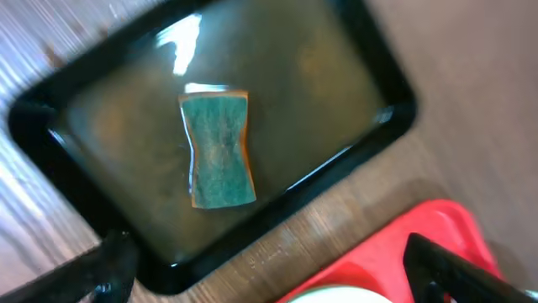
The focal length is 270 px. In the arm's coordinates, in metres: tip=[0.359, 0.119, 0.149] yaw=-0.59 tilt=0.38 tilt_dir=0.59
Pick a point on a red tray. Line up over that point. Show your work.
Red tray: pixel (368, 268)
Spot straight below the gripper: (245, 177)
Gap right in the image ≈ 0.128 m
Gap up in the image ≈ -0.105 m
Image right, in the arm's axes = (cos(yaw), sin(yaw)) = (cos(-0.59), sin(-0.59)) = (0.831, -0.556)
Image up, in the arm's axes = (-sin(yaw), cos(yaw)) = (0.556, 0.831)
Move = gap right × image right + gap up × image up = 0.128 × (0.831, -0.556) + (-0.105) × (0.556, 0.831) = (0.048, -0.158) m
Target = tip + move = (0.359, 0.119) + (0.048, -0.158) = (0.407, -0.039) m
Distance to move = √(0.048² + (-0.158)²) = 0.165 m
Lined up already (within 0.02 m)? 0.165 ≥ 0.02, so no
